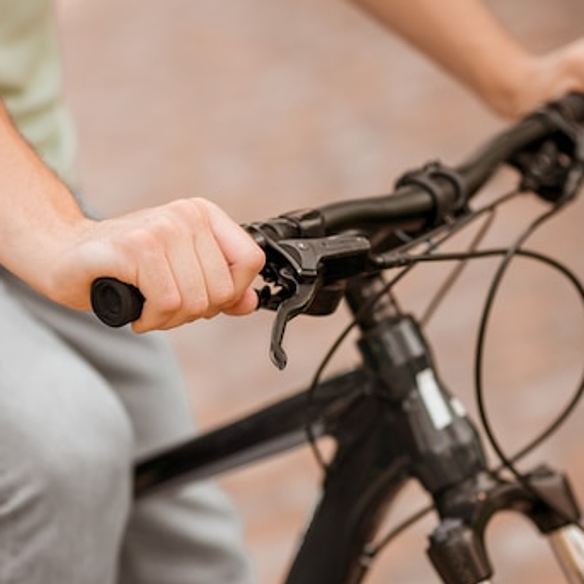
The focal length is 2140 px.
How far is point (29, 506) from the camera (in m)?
1.508
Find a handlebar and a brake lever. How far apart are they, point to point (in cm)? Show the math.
Handlebar: pixel (435, 191), depth: about 145.3 cm
Brake lever: pixel (307, 276), depth: about 124.7 cm
Gap across the image: about 11.6 cm
Depth gap = 145.3 - 124.7 = 20.6 cm
Straight-line distance = sqrt(gap across the image^2 + depth gap^2) = sqrt(11.6^2 + 20.6^2) = 23.6 cm
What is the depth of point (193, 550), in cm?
185.3
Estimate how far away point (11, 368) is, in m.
1.521
